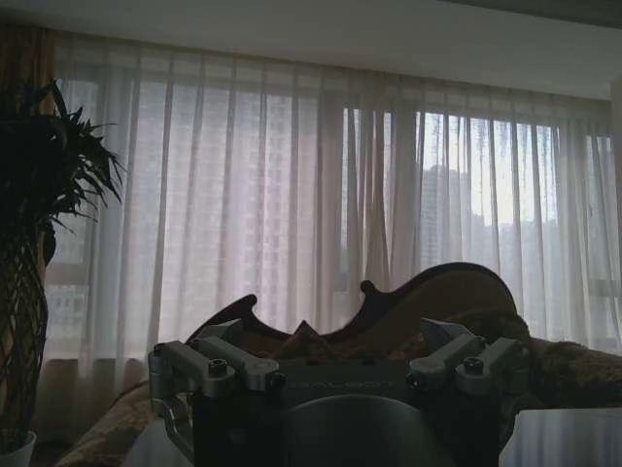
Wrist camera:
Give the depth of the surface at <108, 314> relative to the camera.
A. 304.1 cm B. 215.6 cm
B

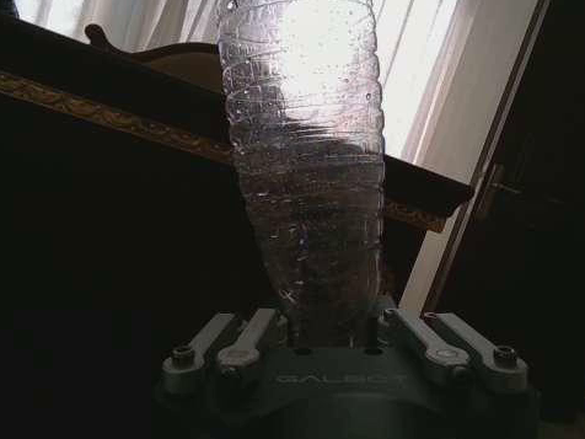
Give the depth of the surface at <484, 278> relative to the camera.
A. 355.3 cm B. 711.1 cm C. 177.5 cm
C

